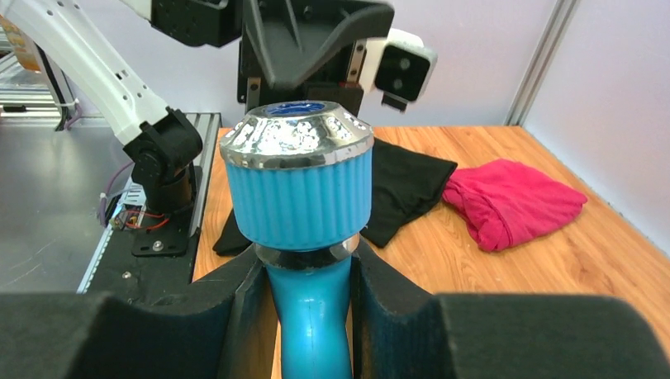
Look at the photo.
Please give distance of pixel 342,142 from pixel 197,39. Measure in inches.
12 inches
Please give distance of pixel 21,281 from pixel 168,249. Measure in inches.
7 inches
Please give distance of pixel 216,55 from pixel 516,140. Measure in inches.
27 inches
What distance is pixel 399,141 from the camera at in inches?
30 inches
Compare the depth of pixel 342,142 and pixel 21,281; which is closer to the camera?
Pixel 342,142
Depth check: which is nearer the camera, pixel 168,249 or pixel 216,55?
Pixel 168,249
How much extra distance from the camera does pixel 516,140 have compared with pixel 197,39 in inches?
20 inches
